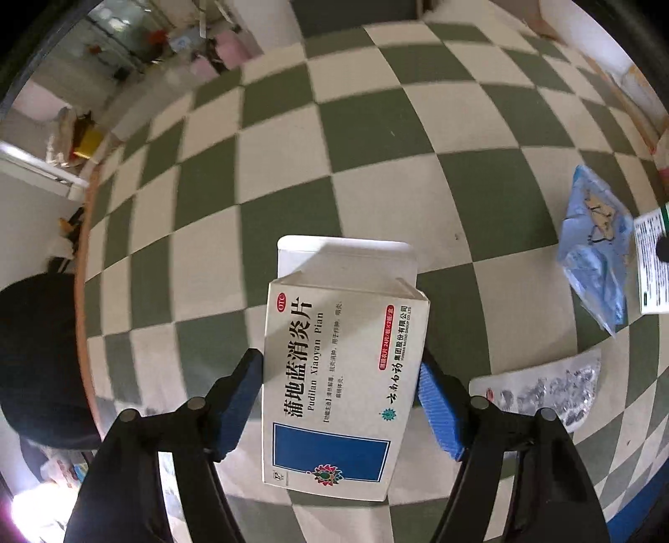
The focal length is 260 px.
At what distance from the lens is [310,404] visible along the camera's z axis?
10.4 cm

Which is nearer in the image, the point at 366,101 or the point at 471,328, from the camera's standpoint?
the point at 471,328

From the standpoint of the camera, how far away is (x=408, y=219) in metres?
0.144

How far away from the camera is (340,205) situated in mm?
156

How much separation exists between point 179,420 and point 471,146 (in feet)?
0.707

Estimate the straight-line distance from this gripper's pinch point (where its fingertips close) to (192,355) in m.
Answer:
0.119

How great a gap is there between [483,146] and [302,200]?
13.3cm

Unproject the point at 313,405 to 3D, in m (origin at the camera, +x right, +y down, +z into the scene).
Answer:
(-0.010, 0.054, 0.104)

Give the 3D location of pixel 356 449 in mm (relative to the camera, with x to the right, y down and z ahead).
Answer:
(9, 75, 97)

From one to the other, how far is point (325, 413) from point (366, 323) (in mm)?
45

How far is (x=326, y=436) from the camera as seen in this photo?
9.9 centimetres

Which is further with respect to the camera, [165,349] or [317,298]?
[165,349]

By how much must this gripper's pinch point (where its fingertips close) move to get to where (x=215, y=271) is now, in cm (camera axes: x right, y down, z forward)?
(-8.8, -4.4, 4.2)

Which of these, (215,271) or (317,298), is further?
(215,271)

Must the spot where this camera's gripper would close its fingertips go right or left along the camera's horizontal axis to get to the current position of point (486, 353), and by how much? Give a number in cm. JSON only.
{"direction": "right", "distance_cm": 8.7}

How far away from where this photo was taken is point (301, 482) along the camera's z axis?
0.101m

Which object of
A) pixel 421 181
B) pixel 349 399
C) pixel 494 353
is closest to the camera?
pixel 349 399

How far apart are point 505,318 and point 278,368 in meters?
0.126

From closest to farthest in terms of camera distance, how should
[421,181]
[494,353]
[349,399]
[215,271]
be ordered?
1. [349,399]
2. [494,353]
3. [421,181]
4. [215,271]

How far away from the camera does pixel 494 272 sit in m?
0.128

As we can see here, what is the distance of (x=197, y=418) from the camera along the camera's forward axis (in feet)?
0.227

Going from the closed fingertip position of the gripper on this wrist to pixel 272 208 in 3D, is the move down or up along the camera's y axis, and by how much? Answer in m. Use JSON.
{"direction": "up", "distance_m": 0.087}

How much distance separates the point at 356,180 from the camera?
6.07 inches

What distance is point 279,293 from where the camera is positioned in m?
0.107

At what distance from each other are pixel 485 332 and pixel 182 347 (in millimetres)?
215

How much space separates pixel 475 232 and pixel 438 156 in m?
0.056

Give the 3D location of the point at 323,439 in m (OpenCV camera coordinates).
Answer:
(-0.005, 0.070, 0.099)
